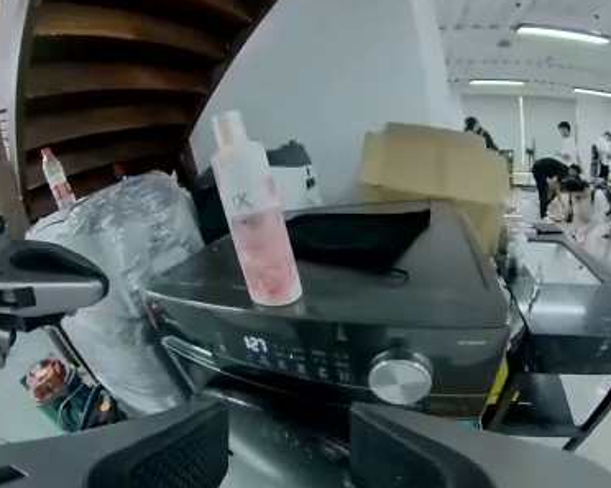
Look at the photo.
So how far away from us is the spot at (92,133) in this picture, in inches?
42 inches
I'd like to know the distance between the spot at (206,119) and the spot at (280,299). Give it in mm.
1821 millimetres
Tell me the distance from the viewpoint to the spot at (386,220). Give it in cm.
51 centimetres
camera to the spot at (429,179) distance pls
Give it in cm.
85 centimetres
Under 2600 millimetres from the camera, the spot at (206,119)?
yep
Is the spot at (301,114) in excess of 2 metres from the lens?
nope
